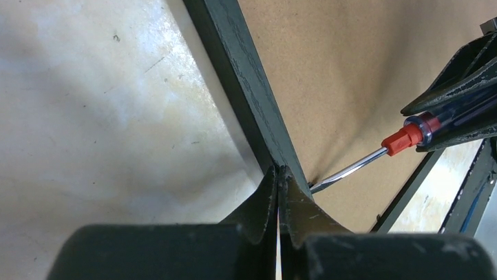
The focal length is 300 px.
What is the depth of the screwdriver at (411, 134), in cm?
18.9
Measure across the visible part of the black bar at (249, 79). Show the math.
True size ≈ 2.1 cm
Edges: (225, 91), (264, 72)
Size in pixels = √((264 − 225)² + (91 − 72)²) = 43 px
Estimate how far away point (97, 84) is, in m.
0.104
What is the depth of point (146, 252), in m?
0.033
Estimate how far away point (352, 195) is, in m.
0.219
